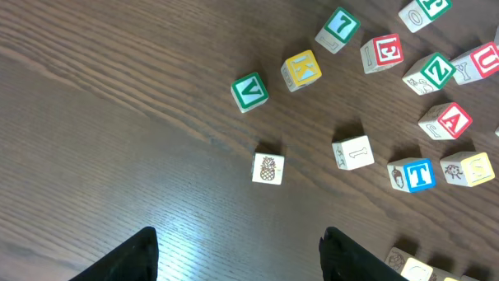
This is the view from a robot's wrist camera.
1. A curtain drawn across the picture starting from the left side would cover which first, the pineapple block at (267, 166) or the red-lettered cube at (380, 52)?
the pineapple block
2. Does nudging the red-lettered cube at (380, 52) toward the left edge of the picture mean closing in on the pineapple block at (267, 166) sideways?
yes
